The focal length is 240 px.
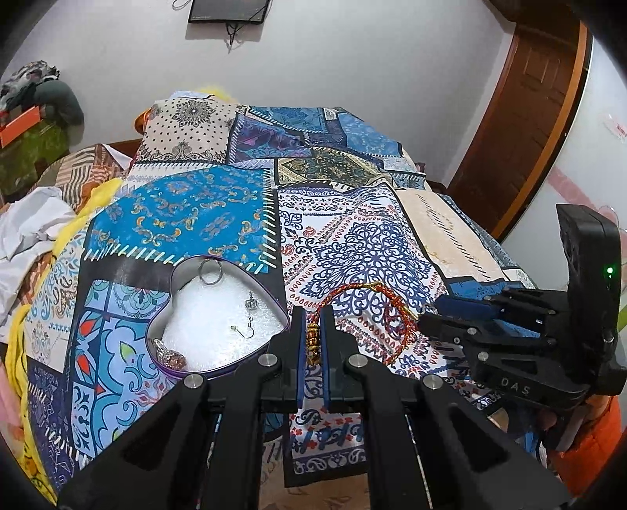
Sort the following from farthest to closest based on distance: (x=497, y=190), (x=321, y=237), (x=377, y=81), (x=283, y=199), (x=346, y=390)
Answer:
(x=497, y=190) > (x=377, y=81) > (x=283, y=199) > (x=321, y=237) > (x=346, y=390)

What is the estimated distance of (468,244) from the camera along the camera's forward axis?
1.047 feet

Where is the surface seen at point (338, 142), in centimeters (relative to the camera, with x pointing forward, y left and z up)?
(64.2, -6.9, 31.6)

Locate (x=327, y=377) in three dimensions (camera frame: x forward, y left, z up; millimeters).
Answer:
(76, -4, -43)

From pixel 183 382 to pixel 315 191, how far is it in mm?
297

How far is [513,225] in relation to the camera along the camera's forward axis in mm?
961

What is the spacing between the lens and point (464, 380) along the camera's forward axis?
130 mm

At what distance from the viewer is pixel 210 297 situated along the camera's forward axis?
171mm

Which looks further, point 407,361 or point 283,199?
point 283,199

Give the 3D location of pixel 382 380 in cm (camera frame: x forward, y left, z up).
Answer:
(6.9, -2.2, -4.2)

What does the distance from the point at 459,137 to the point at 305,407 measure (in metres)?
2.35

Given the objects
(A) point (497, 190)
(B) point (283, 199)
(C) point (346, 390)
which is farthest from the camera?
(A) point (497, 190)

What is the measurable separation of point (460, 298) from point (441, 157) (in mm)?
2161

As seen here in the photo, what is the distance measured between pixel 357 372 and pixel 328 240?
7.71 inches

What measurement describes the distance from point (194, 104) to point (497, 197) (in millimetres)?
1972

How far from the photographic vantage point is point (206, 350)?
138 millimetres

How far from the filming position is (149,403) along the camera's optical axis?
11.2cm

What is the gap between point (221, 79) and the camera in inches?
39.72

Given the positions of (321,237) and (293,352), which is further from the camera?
(321,237)

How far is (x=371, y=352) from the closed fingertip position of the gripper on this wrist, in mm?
54

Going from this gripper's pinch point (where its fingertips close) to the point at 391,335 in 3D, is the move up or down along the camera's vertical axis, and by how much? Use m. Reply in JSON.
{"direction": "down", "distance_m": 0.026}

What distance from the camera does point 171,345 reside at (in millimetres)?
134

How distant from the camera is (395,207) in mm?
291

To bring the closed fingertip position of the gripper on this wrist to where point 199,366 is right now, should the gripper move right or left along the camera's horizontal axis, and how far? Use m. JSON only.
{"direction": "left", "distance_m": 0.072}

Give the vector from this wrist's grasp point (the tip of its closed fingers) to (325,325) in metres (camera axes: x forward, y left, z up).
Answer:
(-0.026, -0.005, 0.002)

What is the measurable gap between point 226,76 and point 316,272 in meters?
1.35
